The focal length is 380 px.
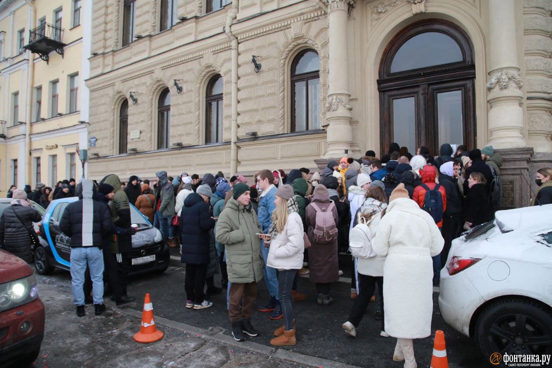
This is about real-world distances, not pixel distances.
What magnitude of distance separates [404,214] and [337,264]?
2165 mm

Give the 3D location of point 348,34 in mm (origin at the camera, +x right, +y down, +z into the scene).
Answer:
(2003, -4169, 10534)

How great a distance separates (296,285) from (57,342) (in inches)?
133

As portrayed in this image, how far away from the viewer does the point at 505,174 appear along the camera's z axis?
7.81 m

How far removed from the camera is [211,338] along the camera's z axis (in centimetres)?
459

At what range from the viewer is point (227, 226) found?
456 centimetres

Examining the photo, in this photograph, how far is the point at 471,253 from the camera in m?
3.83

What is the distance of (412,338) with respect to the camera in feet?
11.5

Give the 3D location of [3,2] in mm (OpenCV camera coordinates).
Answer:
(-18729, -12433, 25920)

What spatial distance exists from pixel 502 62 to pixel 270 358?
25.9ft

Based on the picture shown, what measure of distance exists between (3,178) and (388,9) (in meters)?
27.2

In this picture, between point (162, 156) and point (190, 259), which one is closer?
point (190, 259)

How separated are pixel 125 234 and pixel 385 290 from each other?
4281 millimetres

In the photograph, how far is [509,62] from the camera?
8160 millimetres

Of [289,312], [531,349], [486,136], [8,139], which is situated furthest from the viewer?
[8,139]

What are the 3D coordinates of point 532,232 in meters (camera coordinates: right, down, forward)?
(2.47, 0.47, 3.64)

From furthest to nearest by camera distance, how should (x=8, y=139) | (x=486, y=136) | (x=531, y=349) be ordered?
(x=8, y=139) → (x=486, y=136) → (x=531, y=349)

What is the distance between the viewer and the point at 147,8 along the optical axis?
16495mm

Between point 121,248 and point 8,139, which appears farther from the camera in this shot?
point 8,139

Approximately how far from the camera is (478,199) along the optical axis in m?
5.93

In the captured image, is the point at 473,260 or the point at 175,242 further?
the point at 175,242

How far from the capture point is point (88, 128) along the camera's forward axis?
19420 mm

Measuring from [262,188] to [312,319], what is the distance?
76.4 inches
